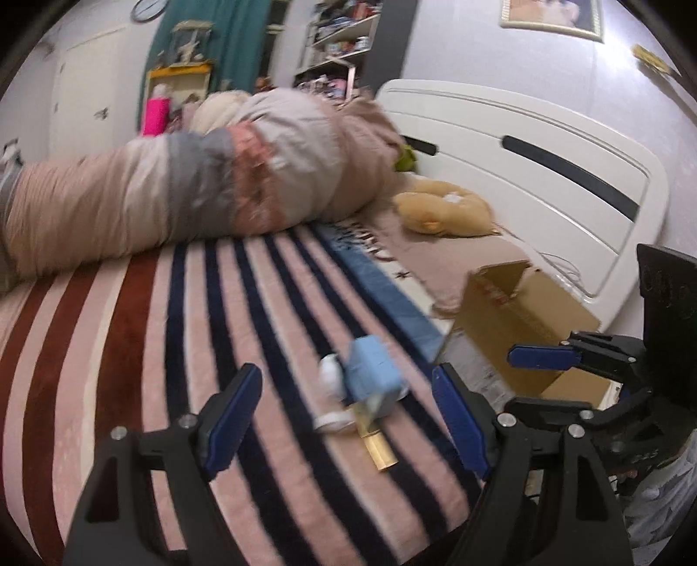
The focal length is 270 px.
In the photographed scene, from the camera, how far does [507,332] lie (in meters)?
0.241

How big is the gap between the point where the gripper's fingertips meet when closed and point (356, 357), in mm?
168

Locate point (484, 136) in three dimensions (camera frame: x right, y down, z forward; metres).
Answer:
(0.502, -0.581, 0.757)

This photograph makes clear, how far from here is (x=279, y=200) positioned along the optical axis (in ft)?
1.832

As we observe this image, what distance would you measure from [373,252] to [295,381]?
41.0 cm

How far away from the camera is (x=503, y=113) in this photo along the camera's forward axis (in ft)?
2.190

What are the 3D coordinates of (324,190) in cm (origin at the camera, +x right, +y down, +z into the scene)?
(-5.4, -24.4, 59.2)

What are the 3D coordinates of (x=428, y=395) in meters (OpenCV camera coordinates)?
(0.110, 0.137, 0.335)

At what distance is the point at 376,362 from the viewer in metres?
0.272

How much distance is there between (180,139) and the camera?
16.90 inches

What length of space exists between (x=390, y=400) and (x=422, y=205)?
0.466 m

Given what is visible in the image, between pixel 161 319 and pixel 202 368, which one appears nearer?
pixel 202 368

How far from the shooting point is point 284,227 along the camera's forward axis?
629 millimetres

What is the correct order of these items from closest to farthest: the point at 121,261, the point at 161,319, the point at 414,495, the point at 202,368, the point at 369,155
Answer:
the point at 414,495 < the point at 202,368 < the point at 161,319 < the point at 121,261 < the point at 369,155

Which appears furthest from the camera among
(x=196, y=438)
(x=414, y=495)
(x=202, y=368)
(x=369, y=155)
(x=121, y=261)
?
(x=369, y=155)

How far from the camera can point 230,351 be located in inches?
12.95

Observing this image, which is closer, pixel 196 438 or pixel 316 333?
pixel 196 438

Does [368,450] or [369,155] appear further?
[369,155]

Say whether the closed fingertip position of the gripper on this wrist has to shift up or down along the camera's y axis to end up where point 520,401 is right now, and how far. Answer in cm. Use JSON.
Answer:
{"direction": "down", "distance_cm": 2.2}

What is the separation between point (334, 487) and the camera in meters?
0.215

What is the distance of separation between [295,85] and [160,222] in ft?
8.516

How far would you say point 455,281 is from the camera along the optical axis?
49.0cm

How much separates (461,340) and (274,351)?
0.249 metres

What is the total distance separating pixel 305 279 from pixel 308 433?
30.5 cm

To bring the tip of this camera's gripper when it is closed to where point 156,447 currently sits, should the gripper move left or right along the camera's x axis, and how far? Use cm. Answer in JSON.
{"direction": "left", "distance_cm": 5.8}

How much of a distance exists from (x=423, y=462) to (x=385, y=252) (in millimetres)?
495

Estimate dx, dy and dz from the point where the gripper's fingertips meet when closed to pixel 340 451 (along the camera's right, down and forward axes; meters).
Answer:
(-0.007, 0.134, 0.122)
